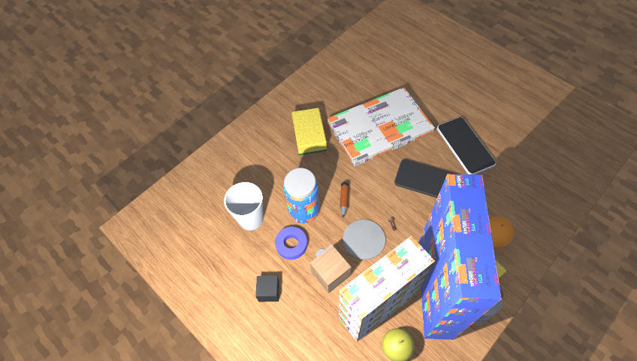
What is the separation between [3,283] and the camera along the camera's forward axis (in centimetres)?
164.8

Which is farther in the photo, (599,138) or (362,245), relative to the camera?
(599,138)

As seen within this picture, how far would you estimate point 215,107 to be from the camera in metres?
2.02

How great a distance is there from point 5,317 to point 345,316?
1.40 metres

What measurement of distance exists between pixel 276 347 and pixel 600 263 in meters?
1.31

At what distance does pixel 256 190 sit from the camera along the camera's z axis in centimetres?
95.9

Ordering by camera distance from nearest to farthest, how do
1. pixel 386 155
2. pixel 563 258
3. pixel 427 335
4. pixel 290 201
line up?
pixel 427 335
pixel 290 201
pixel 386 155
pixel 563 258

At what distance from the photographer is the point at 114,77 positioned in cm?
213.6

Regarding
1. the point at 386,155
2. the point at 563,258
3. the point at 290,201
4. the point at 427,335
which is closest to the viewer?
the point at 427,335

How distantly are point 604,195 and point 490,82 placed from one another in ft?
2.98

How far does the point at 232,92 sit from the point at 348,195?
1.22 m

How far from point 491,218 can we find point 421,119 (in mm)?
304

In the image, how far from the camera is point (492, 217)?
3.114ft

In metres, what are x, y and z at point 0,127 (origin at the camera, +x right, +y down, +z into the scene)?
(-1.416, -0.236, 2.008)

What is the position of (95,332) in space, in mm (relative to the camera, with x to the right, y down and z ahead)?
(-769, 521, 1552)

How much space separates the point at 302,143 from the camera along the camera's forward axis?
107.3 cm

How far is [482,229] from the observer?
67.2cm

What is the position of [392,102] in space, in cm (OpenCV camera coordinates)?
(18.8, -19.7, 114.4)

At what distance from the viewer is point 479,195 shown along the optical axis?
2.293ft

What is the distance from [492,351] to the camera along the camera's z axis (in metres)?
1.48

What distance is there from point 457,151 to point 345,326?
493 mm

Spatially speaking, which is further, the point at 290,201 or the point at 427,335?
the point at 290,201

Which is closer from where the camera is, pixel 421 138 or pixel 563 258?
pixel 421 138
